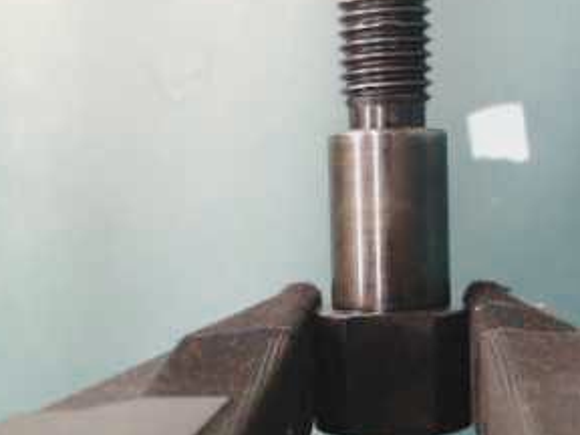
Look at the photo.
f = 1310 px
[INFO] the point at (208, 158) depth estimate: 28.1 cm
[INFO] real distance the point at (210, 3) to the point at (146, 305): 7.0 cm
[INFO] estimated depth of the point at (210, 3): 29.4 cm
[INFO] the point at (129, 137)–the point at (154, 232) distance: 2.3 cm
